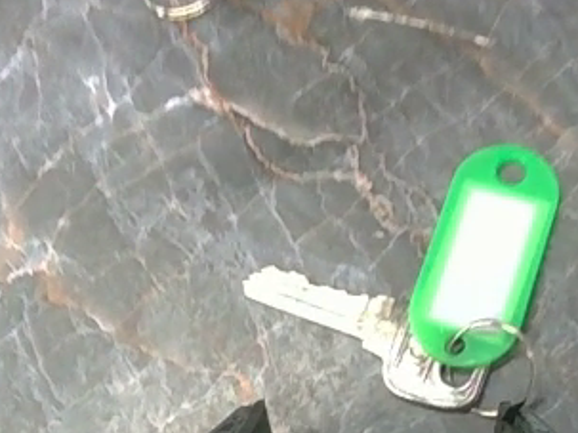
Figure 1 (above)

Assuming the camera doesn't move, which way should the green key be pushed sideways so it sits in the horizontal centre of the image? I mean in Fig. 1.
left
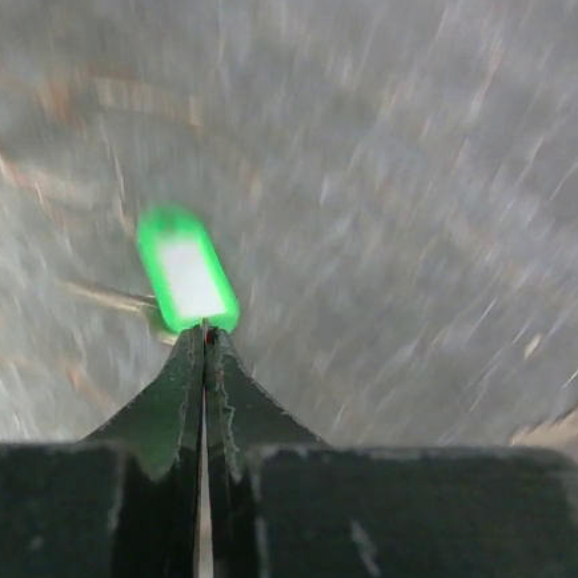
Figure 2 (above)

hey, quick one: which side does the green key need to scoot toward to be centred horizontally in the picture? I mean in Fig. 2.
right
